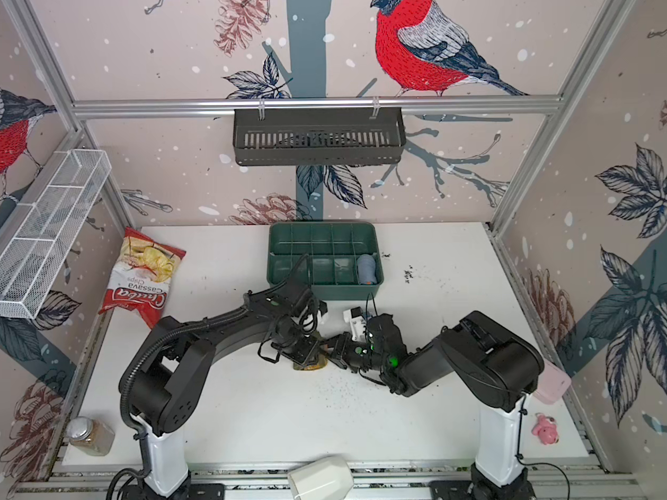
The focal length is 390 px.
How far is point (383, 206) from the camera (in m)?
1.211
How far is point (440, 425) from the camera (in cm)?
84.4
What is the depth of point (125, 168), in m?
1.077
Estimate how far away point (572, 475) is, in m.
0.816
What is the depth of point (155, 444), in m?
0.542
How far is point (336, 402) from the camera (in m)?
0.875
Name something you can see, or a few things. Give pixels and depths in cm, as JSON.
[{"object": "red chips bag", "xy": [145, 266], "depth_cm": 105.3}, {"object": "black hanging basket", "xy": [261, 139], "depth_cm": 94.7}, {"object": "white wire mesh basket", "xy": [15, 284], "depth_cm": 70.6}, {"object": "pink pig toy", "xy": [545, 428], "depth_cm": 81.9}, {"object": "glass jar with lid", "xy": [95, 438], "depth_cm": 76.2}, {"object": "grey rolled item in tray", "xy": [366, 265], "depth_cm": 104.0}]
